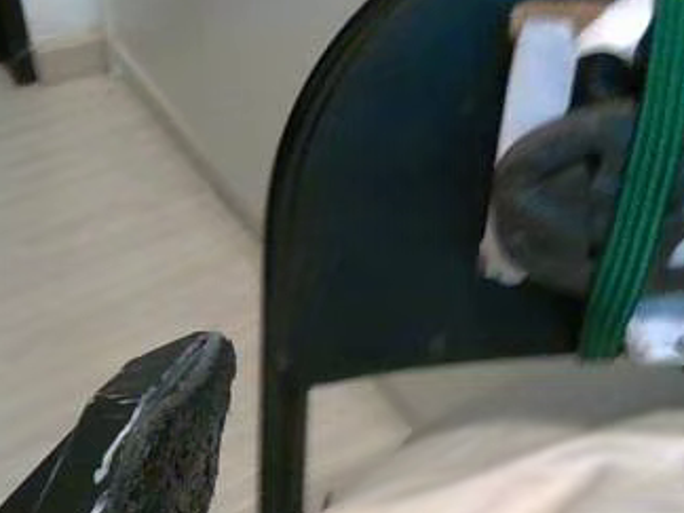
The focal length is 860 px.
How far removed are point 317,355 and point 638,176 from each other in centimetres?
14.2

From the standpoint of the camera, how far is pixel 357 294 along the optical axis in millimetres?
330

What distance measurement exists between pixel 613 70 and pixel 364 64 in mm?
85

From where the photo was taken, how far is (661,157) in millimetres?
267

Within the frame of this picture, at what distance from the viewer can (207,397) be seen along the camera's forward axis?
0.099 metres

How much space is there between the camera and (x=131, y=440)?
0.268 ft

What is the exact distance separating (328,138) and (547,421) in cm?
14.8

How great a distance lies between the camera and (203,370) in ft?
0.323

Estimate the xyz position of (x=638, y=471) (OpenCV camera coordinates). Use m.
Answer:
(0.106, 0.077, 0.306)

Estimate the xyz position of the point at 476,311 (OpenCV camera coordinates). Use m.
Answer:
(0.052, 0.021, 0.332)

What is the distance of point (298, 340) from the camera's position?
338 millimetres

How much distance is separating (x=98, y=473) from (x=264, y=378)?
10.81 inches

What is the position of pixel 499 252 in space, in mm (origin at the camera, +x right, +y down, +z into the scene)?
(57, -2, 308)

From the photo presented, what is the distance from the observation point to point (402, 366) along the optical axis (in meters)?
0.345

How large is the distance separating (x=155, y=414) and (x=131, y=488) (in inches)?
0.42

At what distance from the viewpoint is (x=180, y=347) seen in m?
0.102

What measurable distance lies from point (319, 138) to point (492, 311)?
0.095 meters

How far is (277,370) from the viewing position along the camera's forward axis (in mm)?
344
